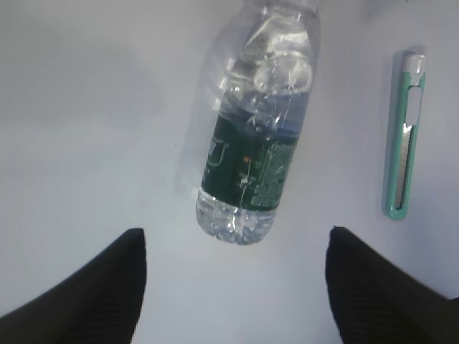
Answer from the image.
Measure how far the bottle seen at [257, 130] is from the gripper's fingertips. (Unit: centimetres) Round it.
Approx. 12 centimetres.
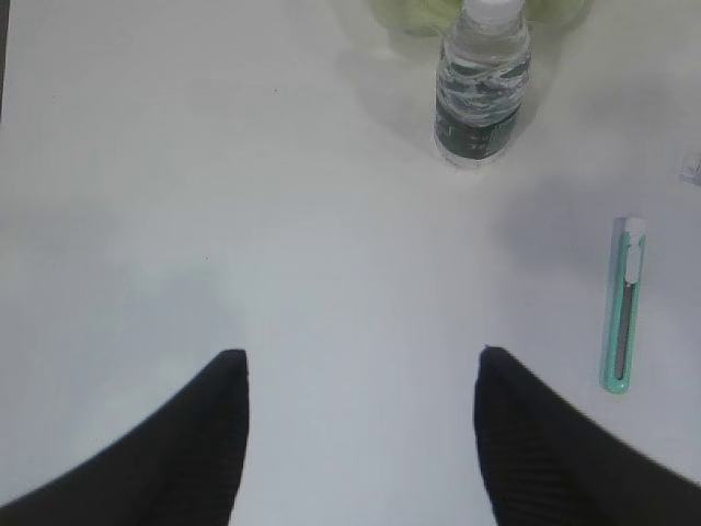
Measure how far the bottle seen at [485, 49] is from the gripper's fingertips. (Unit: centimetres) Round it.
Approx. 25 centimetres.
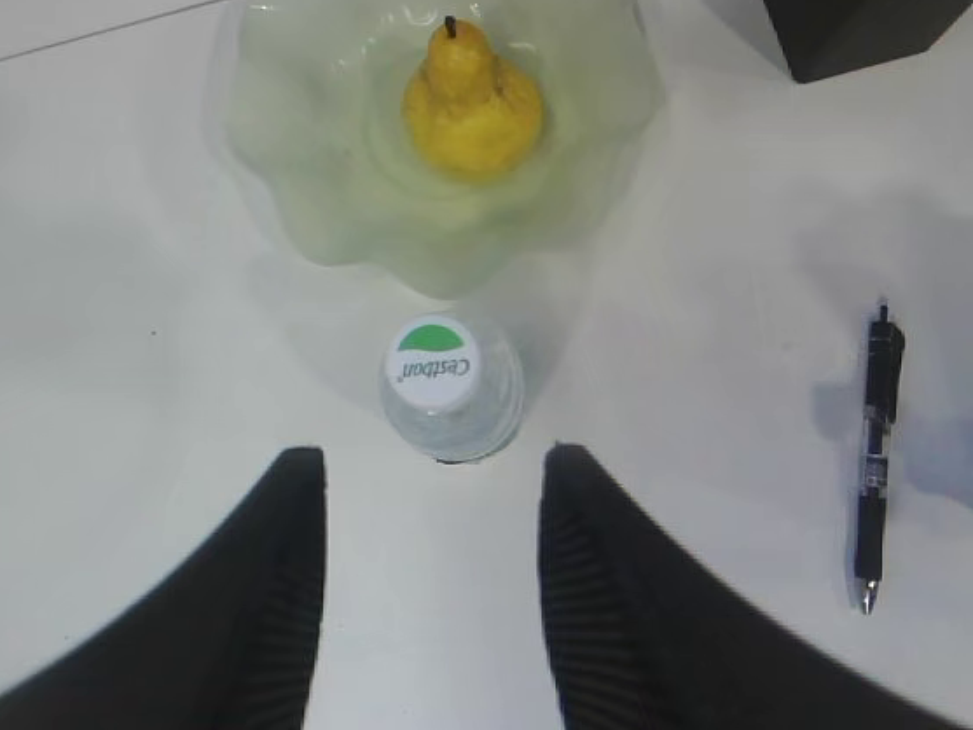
Measure how far the black pen holder seen at [842, 18] is from the gripper's fingertips. (Unit: centimetres) Round it.
Approx. 38 centimetres.
